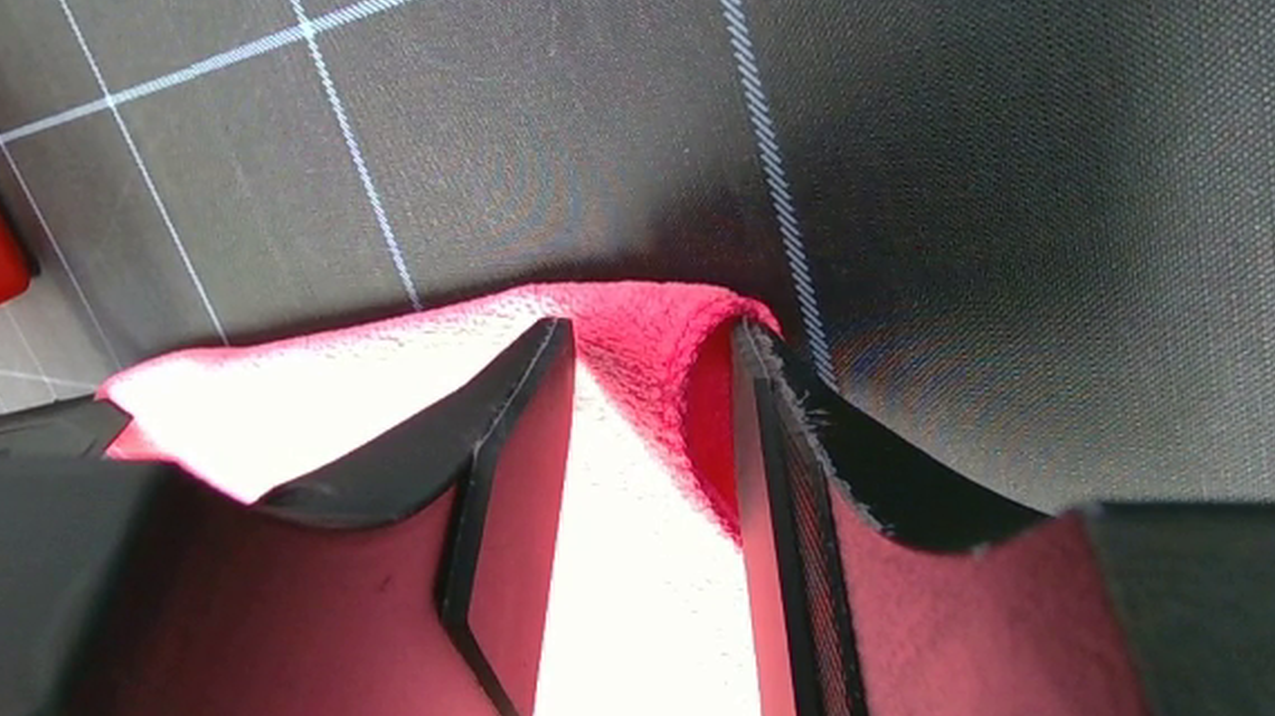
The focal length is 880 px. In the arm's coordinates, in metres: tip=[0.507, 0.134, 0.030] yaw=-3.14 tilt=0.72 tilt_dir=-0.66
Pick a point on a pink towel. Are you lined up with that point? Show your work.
Pink towel: at (649, 667)
Going straight down, the gripper lands at: (648, 337)
Error right in the image ~ -0.006 m
Error up in the image ~ -0.098 m
Image right, in the arm's axes = (cos(yaw), sin(yaw)) = (cos(-3.14), sin(-3.14)) = (-1.000, -0.002)
Image up, in the arm's axes = (-sin(yaw), cos(yaw)) = (0.002, -1.000)
Move = error right * image right + error up * image up = -0.006 * (-1.000, -0.002) + (-0.098) * (0.002, -1.000) = (0.006, 0.098) m
Target = tip + move = (0.507, 0.134) + (0.006, 0.098) = (0.513, 0.232) m
Distance to move = sqrt(0.006**2 + 0.098**2) = 0.098 m
Lined up (within 0.02 m)? 0.098 >= 0.02, so no
